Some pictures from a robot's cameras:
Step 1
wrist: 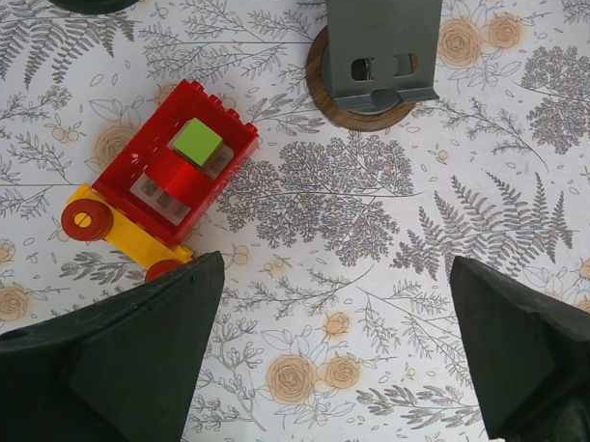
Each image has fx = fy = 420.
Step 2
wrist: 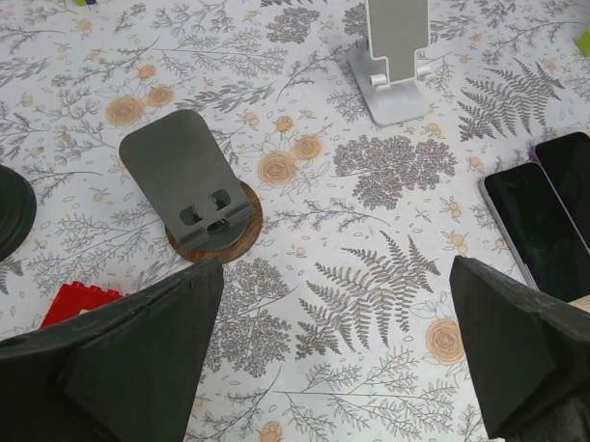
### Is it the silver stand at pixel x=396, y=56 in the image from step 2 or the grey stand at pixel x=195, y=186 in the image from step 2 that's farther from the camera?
the silver stand

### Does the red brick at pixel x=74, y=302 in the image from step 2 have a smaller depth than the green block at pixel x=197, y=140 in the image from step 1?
no

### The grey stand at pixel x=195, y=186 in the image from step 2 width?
6.8 cm

